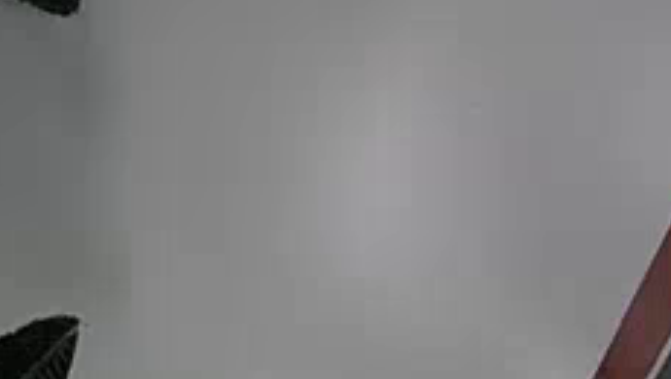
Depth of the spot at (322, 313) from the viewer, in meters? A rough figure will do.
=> 0.31 meters
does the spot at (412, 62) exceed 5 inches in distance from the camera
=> yes
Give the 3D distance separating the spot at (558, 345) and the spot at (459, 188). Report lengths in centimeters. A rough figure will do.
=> 23 centimeters
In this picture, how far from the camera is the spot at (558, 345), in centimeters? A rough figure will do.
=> 48 centimeters
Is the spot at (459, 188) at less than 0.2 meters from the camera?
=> no
